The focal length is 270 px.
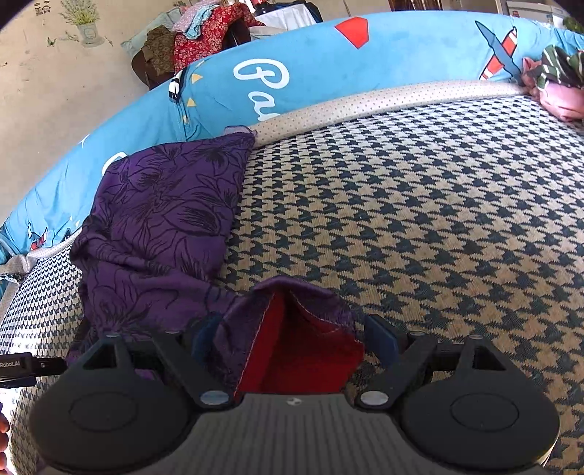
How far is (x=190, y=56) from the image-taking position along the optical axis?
104.3 centimetres

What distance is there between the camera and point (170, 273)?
216 mm

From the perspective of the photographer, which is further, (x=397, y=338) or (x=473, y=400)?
(x=397, y=338)

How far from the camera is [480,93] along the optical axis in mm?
318

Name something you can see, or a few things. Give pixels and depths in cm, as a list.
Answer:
- blue blanket [329, 62]: 35.0 cm

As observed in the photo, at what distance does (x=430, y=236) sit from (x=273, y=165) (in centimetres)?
22.4

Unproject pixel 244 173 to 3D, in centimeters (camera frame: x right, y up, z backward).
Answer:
(-6.2, 10.0, -33.0)

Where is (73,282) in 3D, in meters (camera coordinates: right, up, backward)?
(-0.361, -0.048, -0.338)

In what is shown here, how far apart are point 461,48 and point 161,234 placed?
1.812 ft

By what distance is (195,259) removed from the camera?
22.8 centimetres

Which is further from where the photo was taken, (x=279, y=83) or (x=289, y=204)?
(x=279, y=83)

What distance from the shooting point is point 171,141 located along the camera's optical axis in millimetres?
412

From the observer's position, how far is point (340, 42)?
33.4cm

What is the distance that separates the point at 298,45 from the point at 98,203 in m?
0.385

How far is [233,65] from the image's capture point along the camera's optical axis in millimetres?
358

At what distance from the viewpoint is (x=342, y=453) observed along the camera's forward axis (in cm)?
4.0

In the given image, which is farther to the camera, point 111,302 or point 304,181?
point 304,181

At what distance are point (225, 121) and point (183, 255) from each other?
27.8 cm
